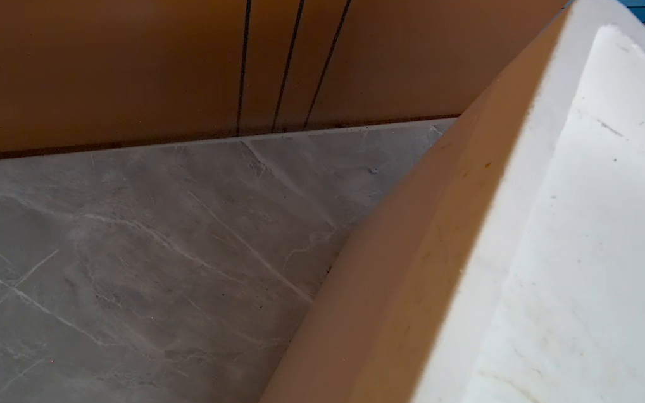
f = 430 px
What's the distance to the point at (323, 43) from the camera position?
about 13.8 in
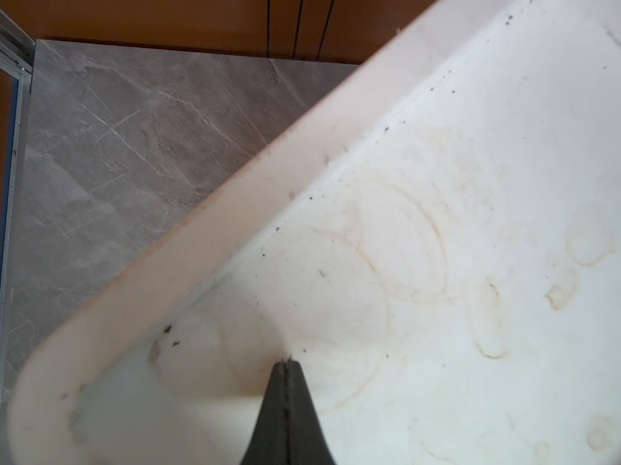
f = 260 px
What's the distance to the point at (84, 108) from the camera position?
about 12.2 in
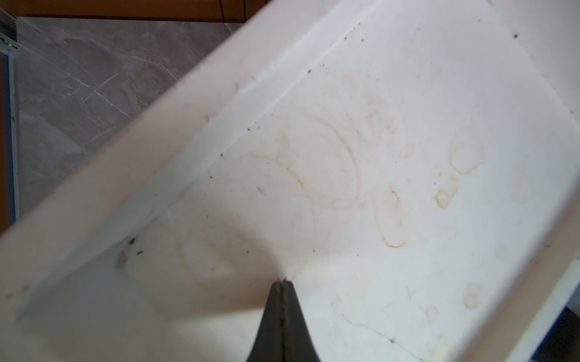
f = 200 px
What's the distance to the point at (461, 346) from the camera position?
about 4.3 in
